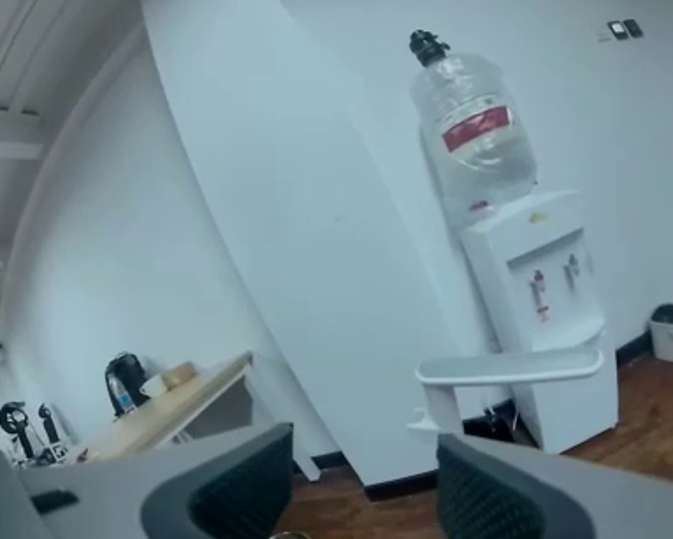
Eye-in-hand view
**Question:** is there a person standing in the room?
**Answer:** No, nobody is visible.

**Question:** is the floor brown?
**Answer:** Yes, brown wood-look

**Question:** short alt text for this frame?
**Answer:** Tilted wrist-cam view of an office corner

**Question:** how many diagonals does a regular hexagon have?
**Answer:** A hexagon has 9 diagonals.

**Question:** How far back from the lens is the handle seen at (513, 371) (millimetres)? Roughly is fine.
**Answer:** Estimated at 134mm.

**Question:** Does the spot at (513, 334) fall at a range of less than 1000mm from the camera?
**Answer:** Yes

